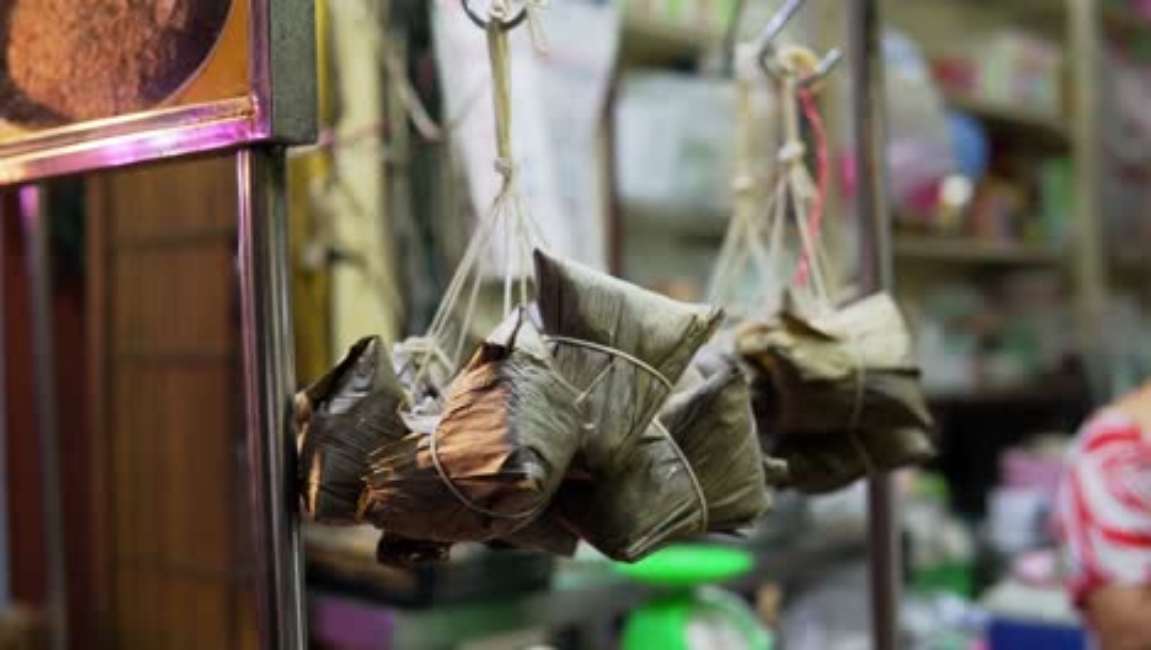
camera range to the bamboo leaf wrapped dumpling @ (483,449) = 30in.
